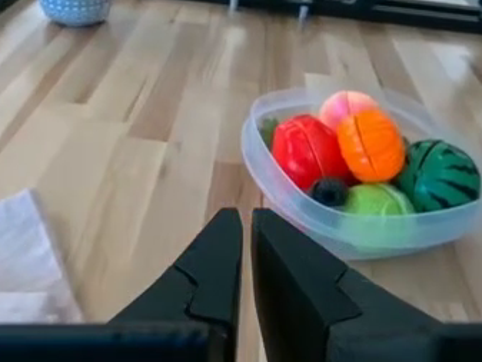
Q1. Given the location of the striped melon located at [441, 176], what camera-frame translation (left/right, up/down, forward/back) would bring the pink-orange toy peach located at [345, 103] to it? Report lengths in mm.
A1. right by 50, down by 55 and back by 51

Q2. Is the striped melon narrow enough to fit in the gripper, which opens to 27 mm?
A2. Nope.

